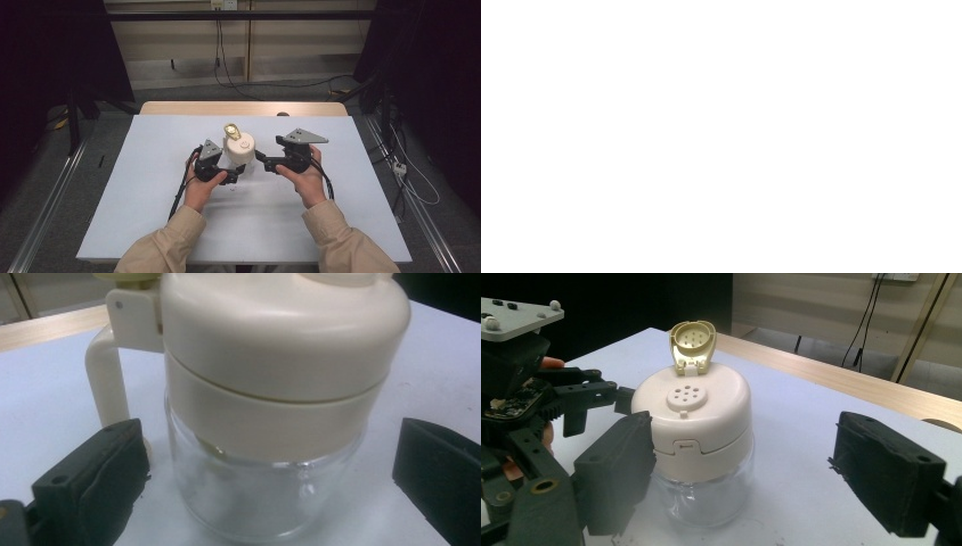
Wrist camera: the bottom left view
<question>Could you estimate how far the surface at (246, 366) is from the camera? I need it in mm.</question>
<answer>71</answer>
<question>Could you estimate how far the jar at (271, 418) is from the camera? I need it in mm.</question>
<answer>79</answer>
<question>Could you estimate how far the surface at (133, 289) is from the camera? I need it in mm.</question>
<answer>92</answer>
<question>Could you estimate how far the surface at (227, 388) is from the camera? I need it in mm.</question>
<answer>77</answer>
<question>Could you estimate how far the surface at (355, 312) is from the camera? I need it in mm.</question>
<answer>72</answer>
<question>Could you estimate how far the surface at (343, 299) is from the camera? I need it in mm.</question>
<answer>76</answer>
